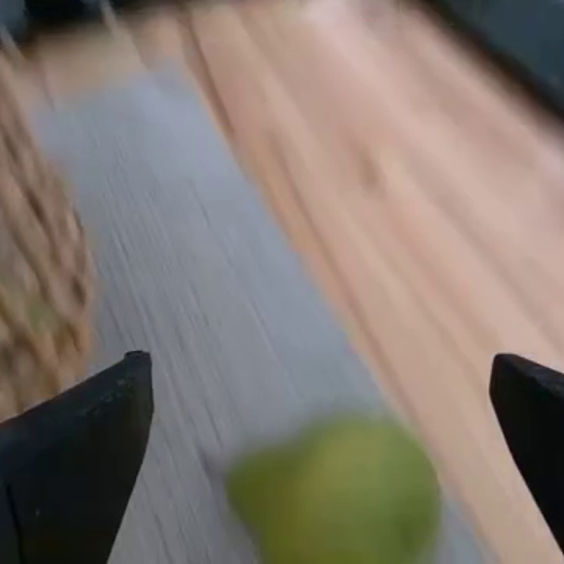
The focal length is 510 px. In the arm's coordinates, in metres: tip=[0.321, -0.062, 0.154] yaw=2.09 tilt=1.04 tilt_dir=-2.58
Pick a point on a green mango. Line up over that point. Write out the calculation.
Green mango: at (334, 492)
Spot straight below the gripper: (332, 497)
Error right in the image ~ 0.000 m
Error up in the image ~ 0.001 m
Image right, in the arm's axes = (cos(yaw), sin(yaw)) = (cos(2.09), sin(2.09)) = (-0.496, 0.868)
Image up, in the arm's axes = (-sin(yaw), cos(yaw)) = (-0.868, -0.496)
Move = error right * image right + error up * image up = 0.000 * (-0.496, 0.868) + 0.001 * (-0.868, -0.496) = (-0.001, 0.000) m
Target = tip + move = (0.321, -0.062) + (-0.001, 0.000) = (0.320, -0.062) m
Length of the move = sqrt((-0.001)**2 + 0.000**2) = 0.001 m
Lined up before the move (within 0.02 m)? 0.001 < 0.02, so yes
